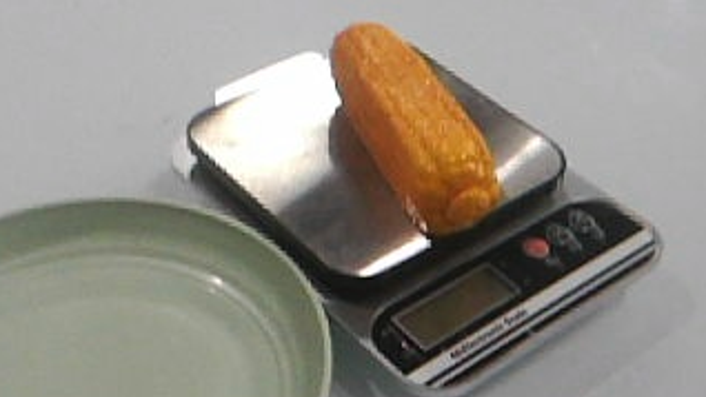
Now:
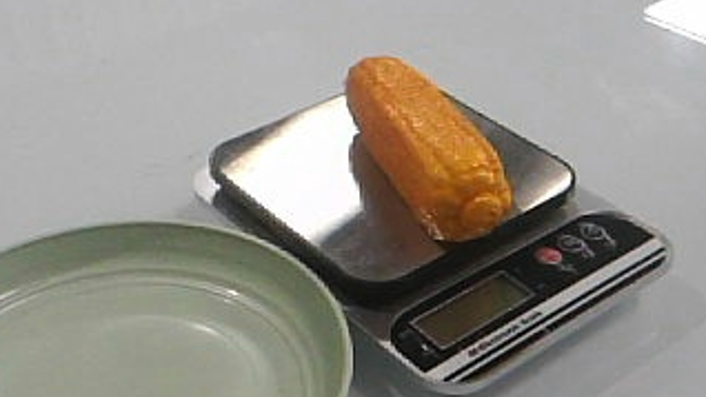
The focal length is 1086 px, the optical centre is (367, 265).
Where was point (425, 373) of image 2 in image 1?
[406, 376]
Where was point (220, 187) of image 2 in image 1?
[198, 161]
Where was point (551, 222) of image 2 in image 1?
[539, 210]
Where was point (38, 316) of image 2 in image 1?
[8, 299]
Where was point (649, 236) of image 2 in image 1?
[638, 227]
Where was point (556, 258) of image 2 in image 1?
[543, 250]
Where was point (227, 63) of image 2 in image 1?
[205, 12]
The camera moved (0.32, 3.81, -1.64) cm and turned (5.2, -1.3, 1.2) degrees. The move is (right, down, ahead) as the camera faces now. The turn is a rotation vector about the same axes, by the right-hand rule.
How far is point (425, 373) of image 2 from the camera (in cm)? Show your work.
In image 1: (406, 376)
Lens distortion: small
Corrected for the turn = (406, 376) rotated by (-5.2, 1.3, -1.2) degrees = (435, 476)
Shift in y = 476 - 373 = 103 px
Pixels from centre = 476 - 265 = 211 px
Depth = (focal length * move down - pixels from centre * move ahead) / shift = (1086 * 3.81 - 211 * (-1.64)) / 103 = (4137.66 - (-346.04)) / 103 = 4483.7 / 103 = 43.5 cm
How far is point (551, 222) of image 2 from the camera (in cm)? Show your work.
In image 1: (539, 210)
Lens distortion: small
Corrected for the turn = (539, 210) rotated by (-5.2, 1.3, -1.2) degrees = (564, 305)
Shift in y = 305 - 222 = 83 px
Pixels from centre = 305 - 265 = 40 px
Depth = (focal length * move down - pixels from centre * move ahead) / shift = (1086 * 3.81 - 40 * (-1.64)) / 83 = (4137.66 - (-65.6)) / 83 = 4203.26 / 83 = 50.6 cm
